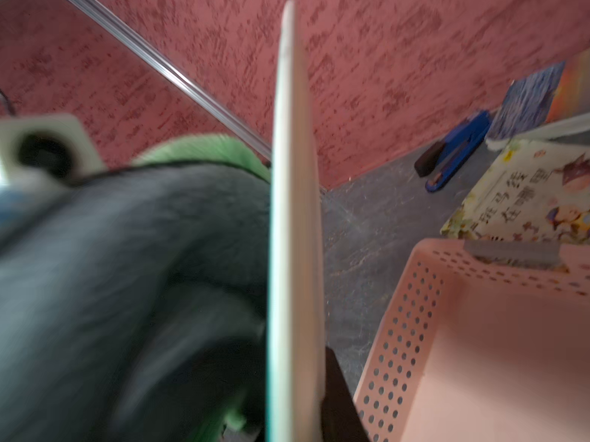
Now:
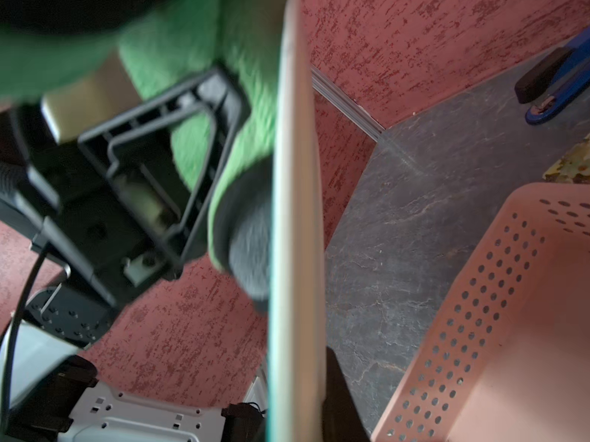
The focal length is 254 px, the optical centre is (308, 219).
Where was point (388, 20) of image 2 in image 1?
[322, 109]
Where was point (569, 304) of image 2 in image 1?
[464, 332]
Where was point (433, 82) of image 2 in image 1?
[361, 155]
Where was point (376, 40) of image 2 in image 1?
[313, 122]
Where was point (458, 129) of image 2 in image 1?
[382, 193]
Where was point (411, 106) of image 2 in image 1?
[346, 173]
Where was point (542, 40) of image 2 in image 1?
[431, 131]
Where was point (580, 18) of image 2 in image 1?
[452, 120]
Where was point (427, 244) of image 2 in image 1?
[365, 292]
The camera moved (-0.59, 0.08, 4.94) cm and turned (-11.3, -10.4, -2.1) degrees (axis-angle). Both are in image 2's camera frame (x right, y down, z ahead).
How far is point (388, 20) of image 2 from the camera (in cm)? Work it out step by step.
Match in image 1: (322, 109)
Lens distortion: small, but non-square pixels can throw off triangulation
Depth ≈ 53.2 cm
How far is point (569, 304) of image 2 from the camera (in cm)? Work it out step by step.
Match in image 1: (464, 332)
Lens distortion: small, but non-square pixels can throw off triangulation
Depth ≈ 23.6 cm
